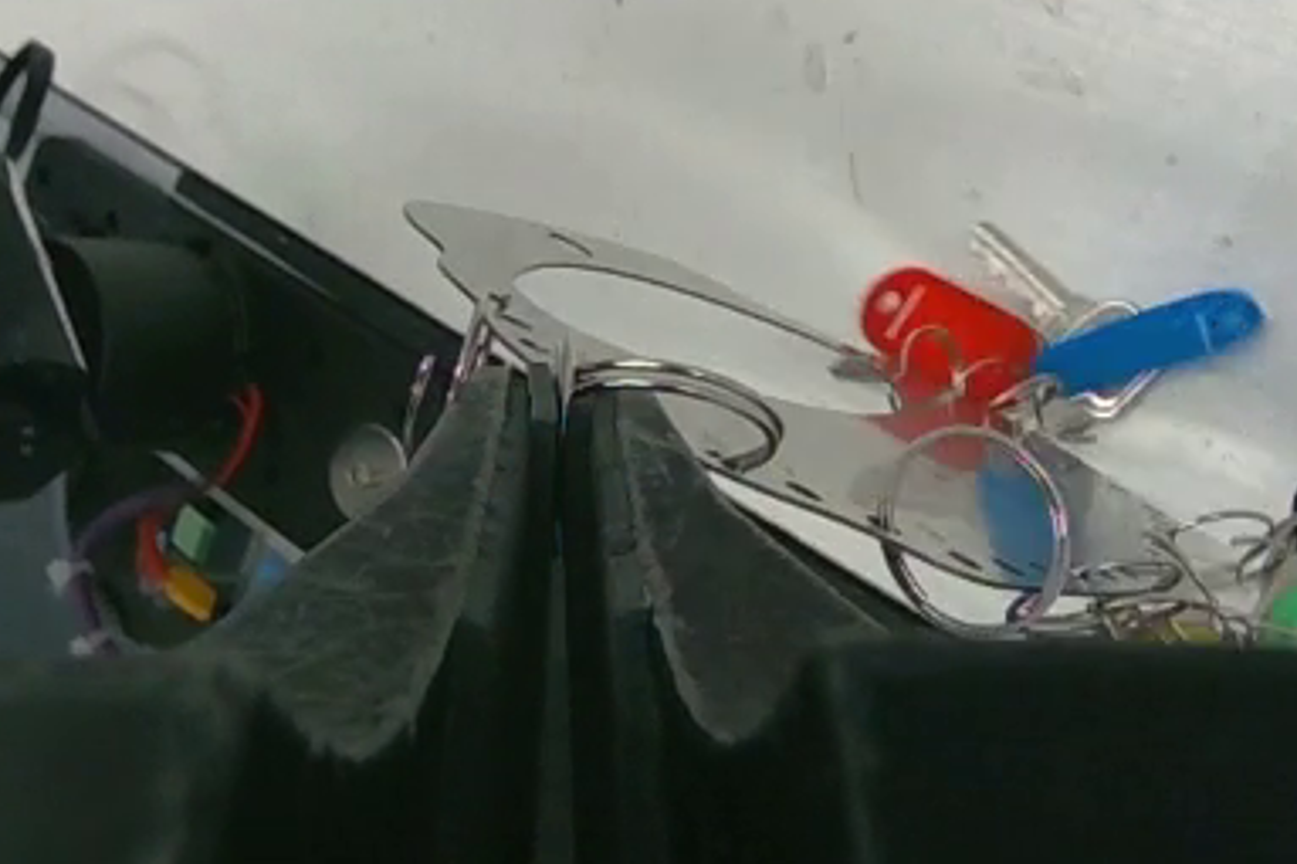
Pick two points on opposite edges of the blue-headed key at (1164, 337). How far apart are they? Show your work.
Physical size ≈ 4.8 cm
Edge pixels: (1043, 376), (1262, 306)
Size in the image = √((1262 - 1043)² + (376 - 306)²) = 230 px
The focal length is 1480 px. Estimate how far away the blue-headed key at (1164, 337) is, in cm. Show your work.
Depth = focal length × physical size / size in the image = 1480 × 4.8 / 230 = 30.9 cm
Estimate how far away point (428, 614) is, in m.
0.084
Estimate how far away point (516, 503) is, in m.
0.109
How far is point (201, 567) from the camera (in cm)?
46.0
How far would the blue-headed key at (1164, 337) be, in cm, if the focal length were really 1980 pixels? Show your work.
Depth = focal length × physical size / size in the image = 1980 × 4.8 / 230 = 41.3 cm
